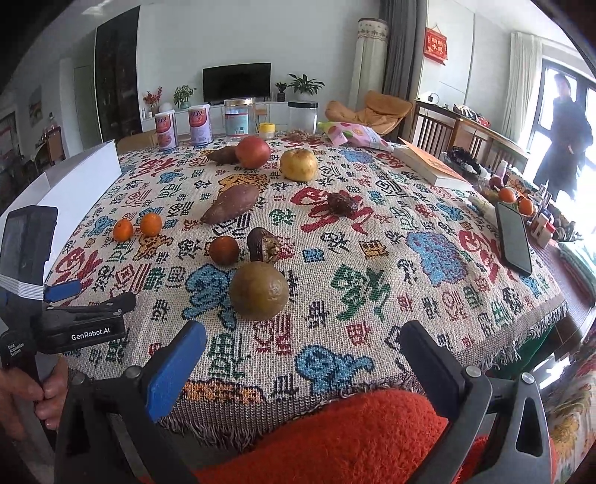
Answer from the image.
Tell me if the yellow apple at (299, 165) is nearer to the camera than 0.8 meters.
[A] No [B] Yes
[B]
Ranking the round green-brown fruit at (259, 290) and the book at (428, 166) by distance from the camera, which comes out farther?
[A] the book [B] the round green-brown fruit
[A]
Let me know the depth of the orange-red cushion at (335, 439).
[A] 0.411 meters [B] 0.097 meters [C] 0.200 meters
[B]
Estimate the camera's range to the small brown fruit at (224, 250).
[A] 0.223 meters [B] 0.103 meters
[A]
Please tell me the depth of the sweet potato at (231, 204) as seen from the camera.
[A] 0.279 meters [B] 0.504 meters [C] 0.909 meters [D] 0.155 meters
[A]
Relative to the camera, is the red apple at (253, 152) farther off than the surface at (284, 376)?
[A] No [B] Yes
[B]
